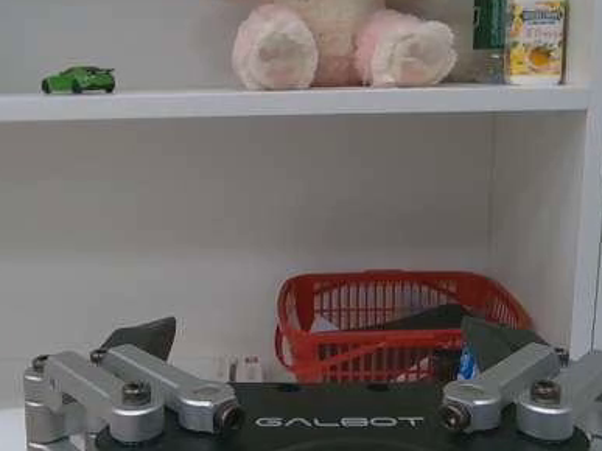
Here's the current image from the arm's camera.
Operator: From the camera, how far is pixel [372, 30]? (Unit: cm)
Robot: 54.0 cm or so.
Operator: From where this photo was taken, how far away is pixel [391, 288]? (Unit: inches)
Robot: Maybe 29.9 in.
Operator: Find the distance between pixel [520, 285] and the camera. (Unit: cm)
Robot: It's roughly 64.9 cm from the lens.
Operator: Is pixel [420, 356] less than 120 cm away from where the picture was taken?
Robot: Yes
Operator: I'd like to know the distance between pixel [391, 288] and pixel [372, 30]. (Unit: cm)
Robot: approx 33.6 cm
